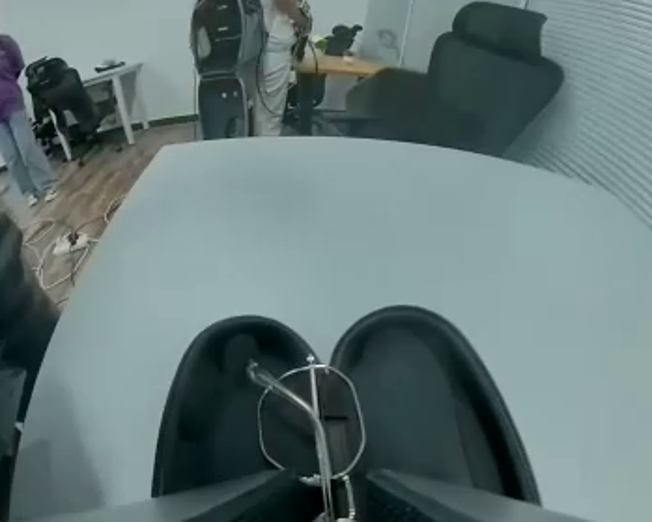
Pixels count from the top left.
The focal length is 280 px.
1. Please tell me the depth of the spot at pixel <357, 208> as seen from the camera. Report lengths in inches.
11.2 inches.
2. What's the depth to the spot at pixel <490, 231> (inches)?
11.2 inches.
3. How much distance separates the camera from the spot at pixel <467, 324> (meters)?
0.186 meters.
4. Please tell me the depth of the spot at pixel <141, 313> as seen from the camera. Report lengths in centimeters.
17.3 centimeters.
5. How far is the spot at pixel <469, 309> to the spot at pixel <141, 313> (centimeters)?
23.8 centimeters.
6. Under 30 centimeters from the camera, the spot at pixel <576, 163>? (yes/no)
No.
